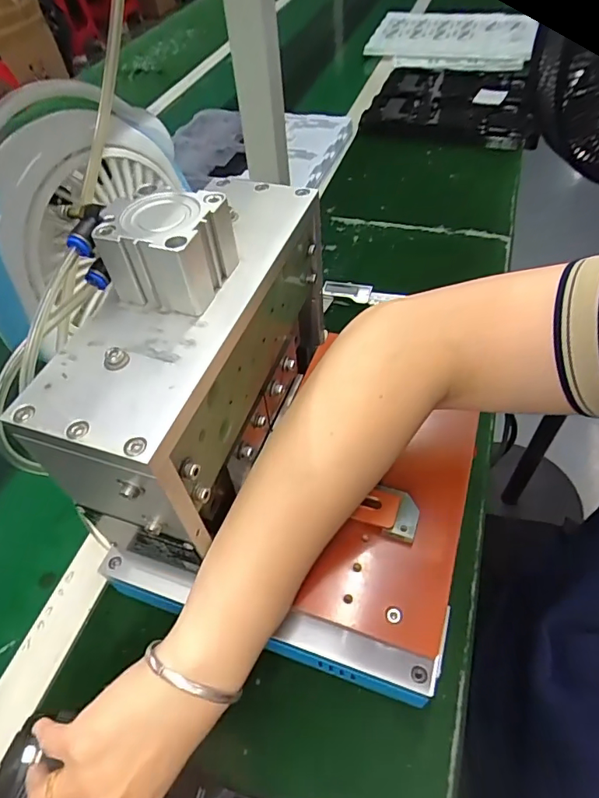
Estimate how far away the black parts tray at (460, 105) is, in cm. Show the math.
Edges: (359, 122), (536, 127)
True size ≈ 36.6 cm
Size in pixels = √((536 − 359)² + (127 − 122)²) = 177 px
Focal length ≈ 490 px
Depth = focal length × true size / size in pixels = 490 × 36.6 / 177 = 101.3 cm
